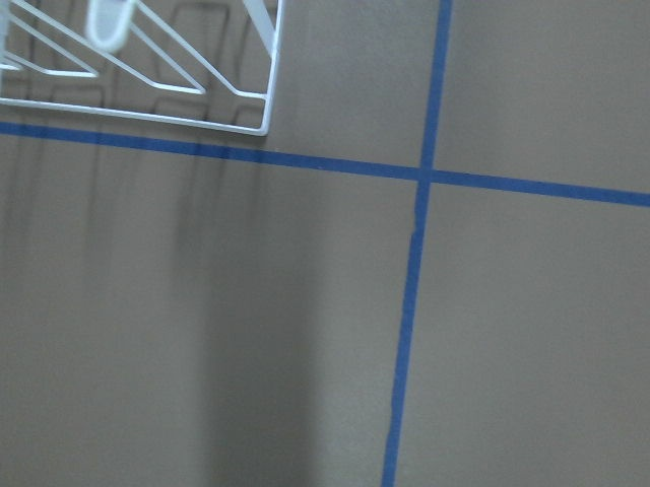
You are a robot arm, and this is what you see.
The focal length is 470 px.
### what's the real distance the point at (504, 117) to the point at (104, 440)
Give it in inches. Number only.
16.0

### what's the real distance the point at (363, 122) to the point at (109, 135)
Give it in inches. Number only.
8.0

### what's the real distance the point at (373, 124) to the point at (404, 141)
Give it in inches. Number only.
1.1

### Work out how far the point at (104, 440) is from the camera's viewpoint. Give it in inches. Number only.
14.9

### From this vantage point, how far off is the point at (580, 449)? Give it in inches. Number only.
14.0

